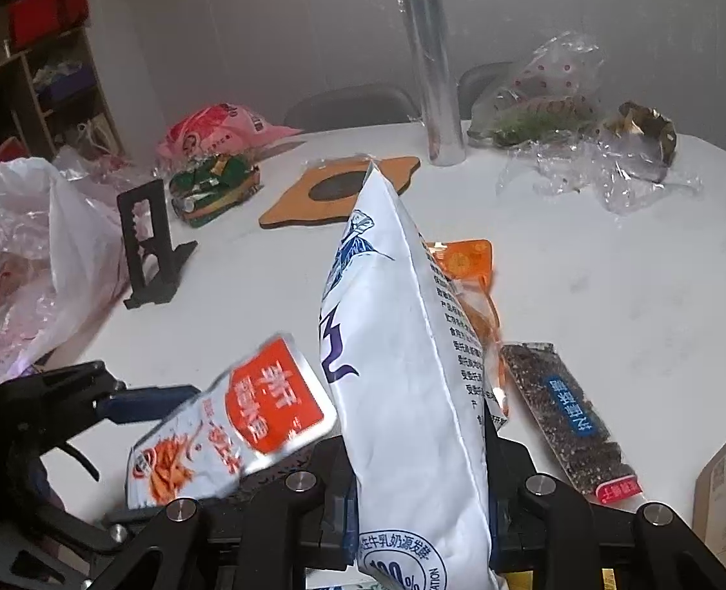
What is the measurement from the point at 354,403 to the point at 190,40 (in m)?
1.628

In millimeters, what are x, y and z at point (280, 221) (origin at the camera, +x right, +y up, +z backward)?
(-106, 92, -490)

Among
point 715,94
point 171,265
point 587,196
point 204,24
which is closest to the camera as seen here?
point 587,196

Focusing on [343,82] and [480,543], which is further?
[343,82]

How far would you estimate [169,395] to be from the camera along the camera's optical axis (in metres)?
0.186

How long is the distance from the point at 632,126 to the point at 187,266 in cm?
59.7

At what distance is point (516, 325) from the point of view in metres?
0.272

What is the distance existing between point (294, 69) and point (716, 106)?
129.6 cm

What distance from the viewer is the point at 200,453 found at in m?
0.157

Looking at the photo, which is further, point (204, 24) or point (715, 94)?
point (204, 24)

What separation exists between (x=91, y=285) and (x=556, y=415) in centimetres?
50.3

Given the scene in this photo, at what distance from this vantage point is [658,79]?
0.725m

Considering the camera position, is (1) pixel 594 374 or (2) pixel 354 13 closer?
(1) pixel 594 374

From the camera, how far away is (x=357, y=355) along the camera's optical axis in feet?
0.285

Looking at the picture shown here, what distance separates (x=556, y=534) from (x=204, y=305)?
1.308 feet

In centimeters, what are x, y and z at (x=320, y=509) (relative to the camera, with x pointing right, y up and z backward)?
(-1.0, -4.5, -7.5)

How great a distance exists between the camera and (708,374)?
0.615 ft

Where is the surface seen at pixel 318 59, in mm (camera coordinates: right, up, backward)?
(-163, 746, -1100)

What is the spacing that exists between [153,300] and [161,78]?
1.428 m

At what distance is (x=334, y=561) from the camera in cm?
6.6

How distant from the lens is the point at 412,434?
0.255 feet

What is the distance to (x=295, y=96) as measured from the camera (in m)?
1.213

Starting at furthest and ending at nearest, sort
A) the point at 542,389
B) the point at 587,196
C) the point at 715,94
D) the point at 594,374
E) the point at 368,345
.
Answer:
1. the point at 715,94
2. the point at 587,196
3. the point at 594,374
4. the point at 542,389
5. the point at 368,345
